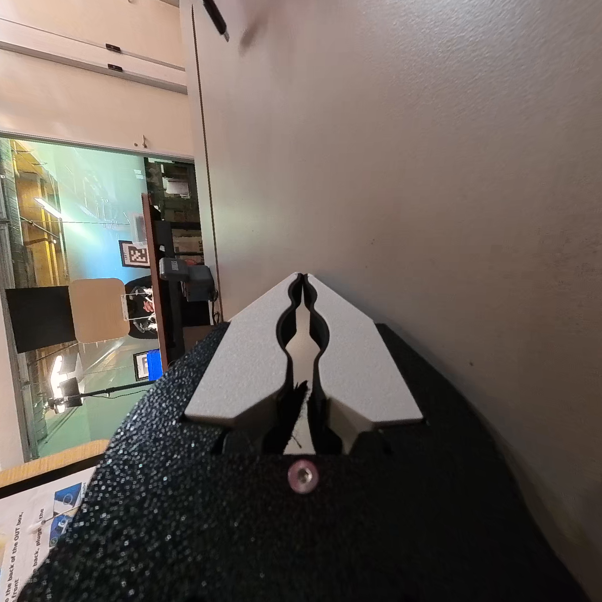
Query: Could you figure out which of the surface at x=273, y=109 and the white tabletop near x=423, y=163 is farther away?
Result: The surface at x=273, y=109.
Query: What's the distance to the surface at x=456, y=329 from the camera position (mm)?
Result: Depth: 78 millimeters.
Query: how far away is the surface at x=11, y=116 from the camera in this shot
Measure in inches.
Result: 110.1 inches.
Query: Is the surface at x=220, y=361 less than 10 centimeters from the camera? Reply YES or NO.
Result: YES.
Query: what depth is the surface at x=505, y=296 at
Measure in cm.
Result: That's 6.5 centimeters.
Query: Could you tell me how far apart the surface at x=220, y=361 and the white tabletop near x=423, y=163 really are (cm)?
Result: Roughly 9.1 centimeters in a straight line.
